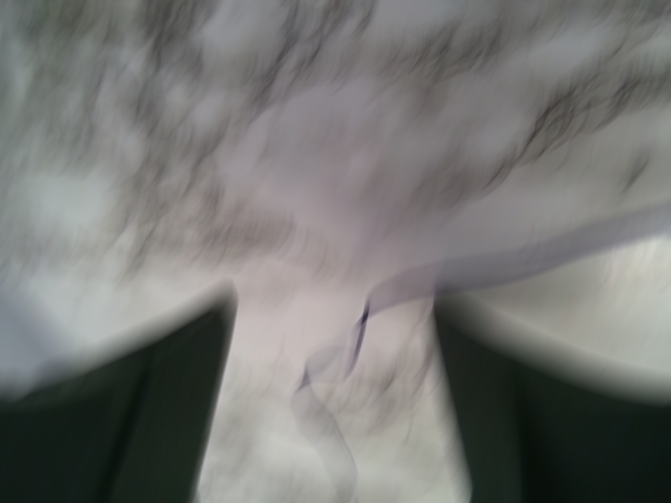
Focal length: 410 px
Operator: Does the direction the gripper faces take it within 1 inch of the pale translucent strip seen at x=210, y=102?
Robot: no
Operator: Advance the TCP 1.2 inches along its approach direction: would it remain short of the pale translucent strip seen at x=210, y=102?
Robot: yes
